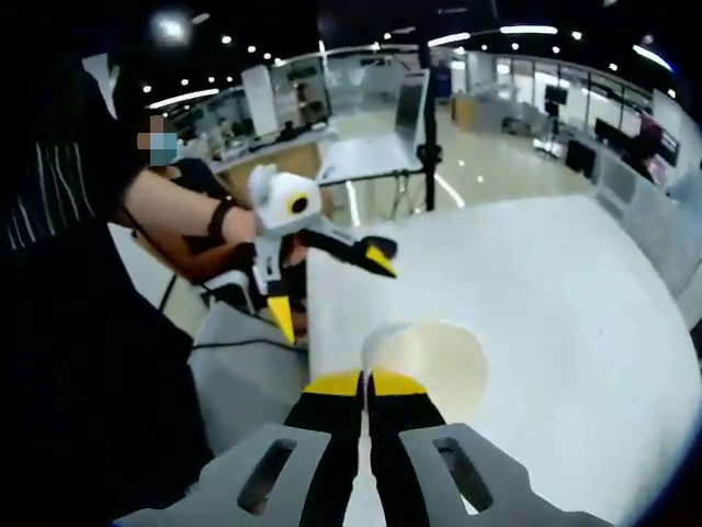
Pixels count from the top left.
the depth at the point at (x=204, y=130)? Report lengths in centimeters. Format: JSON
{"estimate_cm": 417.7}
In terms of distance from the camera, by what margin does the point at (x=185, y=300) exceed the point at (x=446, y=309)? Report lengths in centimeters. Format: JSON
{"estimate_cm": 120.4}
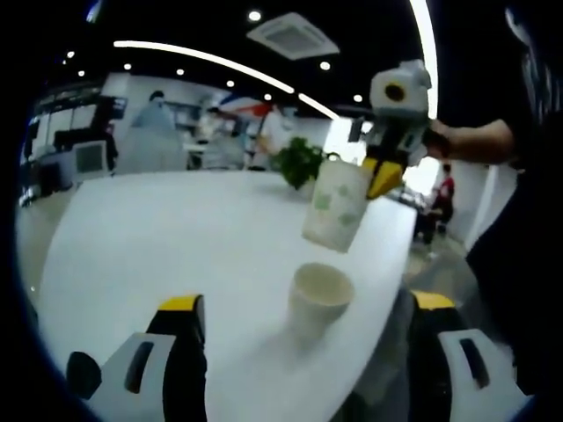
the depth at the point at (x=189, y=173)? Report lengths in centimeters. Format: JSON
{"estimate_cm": 94.3}
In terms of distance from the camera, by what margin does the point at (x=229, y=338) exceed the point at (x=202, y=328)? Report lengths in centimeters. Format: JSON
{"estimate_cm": 11.6}
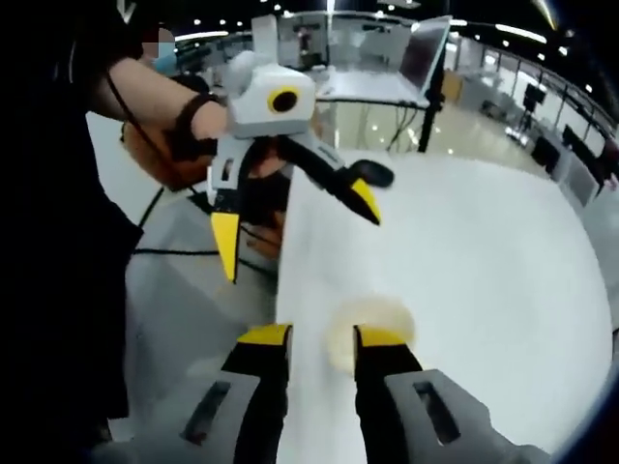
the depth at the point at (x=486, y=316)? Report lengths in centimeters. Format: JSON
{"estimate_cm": 22.1}
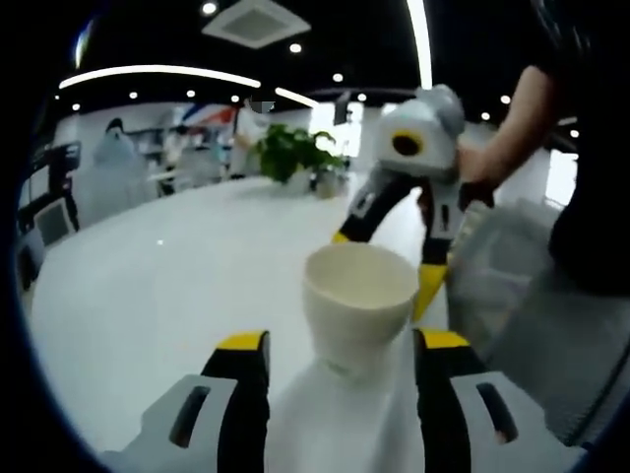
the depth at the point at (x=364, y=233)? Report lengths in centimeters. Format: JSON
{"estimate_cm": 19.3}
